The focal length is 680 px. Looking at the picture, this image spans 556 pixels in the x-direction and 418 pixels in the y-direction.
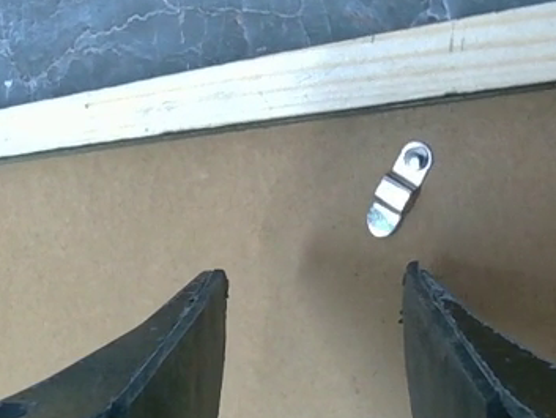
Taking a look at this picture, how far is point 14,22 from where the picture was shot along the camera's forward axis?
0.775ft

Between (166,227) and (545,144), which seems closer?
(545,144)

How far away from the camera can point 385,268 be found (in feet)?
0.527

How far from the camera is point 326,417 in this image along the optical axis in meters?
0.172

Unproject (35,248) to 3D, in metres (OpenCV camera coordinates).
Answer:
(-0.078, 0.013, 0.226)

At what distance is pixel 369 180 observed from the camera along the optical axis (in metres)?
0.161

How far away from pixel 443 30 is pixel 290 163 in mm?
50

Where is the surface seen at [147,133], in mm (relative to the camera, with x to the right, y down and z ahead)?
(-36, -21, 192)

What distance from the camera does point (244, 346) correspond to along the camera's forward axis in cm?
18.5

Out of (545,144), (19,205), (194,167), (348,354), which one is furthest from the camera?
(19,205)

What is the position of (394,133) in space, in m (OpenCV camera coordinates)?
(0.027, -0.018, 0.158)

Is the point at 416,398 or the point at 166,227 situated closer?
the point at 416,398

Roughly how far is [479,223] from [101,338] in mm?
122

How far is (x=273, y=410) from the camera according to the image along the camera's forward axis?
0.593 feet

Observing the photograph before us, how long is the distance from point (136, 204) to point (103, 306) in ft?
0.113

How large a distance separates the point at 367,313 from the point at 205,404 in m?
0.059

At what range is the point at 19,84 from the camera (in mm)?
237

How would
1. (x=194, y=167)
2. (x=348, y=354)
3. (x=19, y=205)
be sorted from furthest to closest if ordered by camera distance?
(x=19, y=205), (x=194, y=167), (x=348, y=354)

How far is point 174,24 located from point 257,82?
40 mm

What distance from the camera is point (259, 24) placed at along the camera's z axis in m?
0.182

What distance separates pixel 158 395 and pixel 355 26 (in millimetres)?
111

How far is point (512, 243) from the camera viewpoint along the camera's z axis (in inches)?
5.83

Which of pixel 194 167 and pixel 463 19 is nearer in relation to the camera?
pixel 463 19
